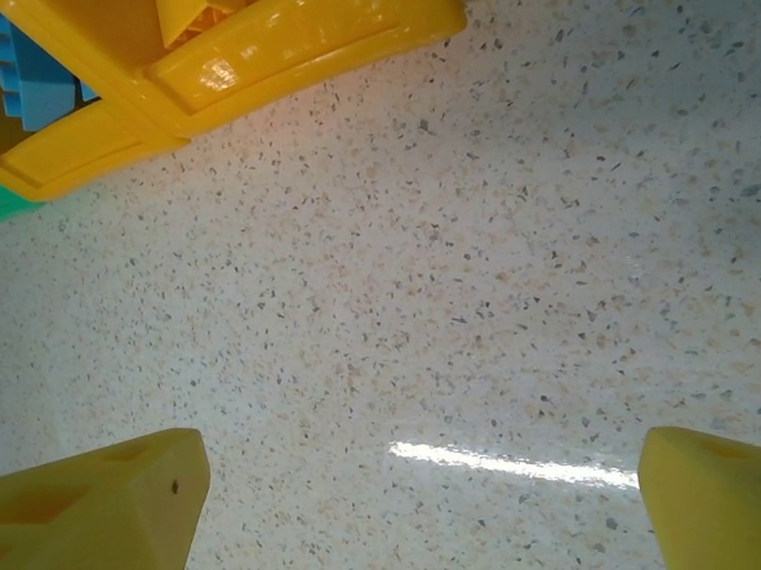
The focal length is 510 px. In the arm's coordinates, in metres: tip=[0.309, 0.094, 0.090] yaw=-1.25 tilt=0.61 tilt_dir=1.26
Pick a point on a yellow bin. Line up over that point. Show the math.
Yellow bin: pixel (374, 5)
Spot straight below the gripper: (544, 345)
Error right in the picture ≈ -0.036 m
Error up in the picture ≈ 0.098 m
Picture right, in the arm's axes = (cos(yaw), sin(yaw)) = (cos(-1.25), sin(-1.25)) = (0.315, -0.949)
Picture up, in the arm's axes = (-sin(yaw), cos(yaw)) = (0.949, 0.315)
Move = error right × picture right + error up × picture up = -0.036 × (0.315, -0.949) + 0.098 × (0.949, 0.315) = (0.082, 0.065) m
New position = tip + move = (0.309, 0.094) + (0.082, 0.065) = (0.391, 0.159) m
Length of the move = √(0.082² + 0.065²) = 0.105 m
Lined up before moving (within 0.02 m)? 0.105 ≥ 0.02, so no
